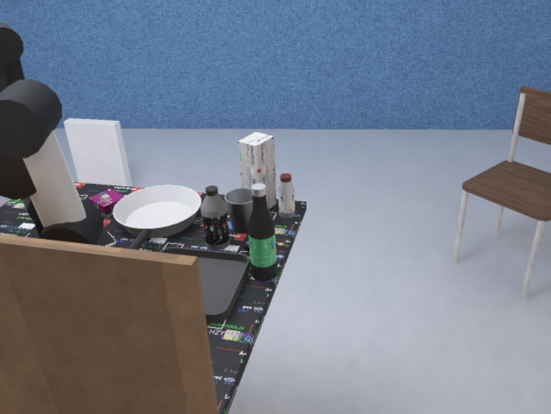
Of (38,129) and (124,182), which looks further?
(124,182)

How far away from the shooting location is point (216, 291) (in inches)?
47.24

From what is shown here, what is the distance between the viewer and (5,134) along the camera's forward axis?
2.940ft

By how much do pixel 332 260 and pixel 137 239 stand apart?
1.699 metres

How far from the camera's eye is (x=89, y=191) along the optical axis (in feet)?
5.447

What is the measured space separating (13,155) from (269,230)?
522 mm

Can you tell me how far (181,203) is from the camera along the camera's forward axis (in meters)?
1.559

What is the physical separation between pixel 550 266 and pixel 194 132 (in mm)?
2920

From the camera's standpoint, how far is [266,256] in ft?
3.927

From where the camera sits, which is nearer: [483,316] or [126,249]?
[126,249]

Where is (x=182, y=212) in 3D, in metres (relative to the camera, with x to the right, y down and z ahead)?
(-0.265, 0.016, 1.512)

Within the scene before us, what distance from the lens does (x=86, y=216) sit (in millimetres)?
1056

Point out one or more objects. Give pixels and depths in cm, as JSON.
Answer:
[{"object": "bottle", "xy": [262, 237], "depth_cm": 117.1}, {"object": "pan", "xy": [157, 211], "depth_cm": 152.3}]

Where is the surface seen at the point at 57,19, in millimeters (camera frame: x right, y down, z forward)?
(-1743, -1496, 4265)

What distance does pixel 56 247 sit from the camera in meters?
0.745

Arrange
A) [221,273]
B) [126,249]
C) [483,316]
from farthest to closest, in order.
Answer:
1. [483,316]
2. [221,273]
3. [126,249]

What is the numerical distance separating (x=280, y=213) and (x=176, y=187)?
12.77 inches

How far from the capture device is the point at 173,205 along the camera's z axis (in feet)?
5.082
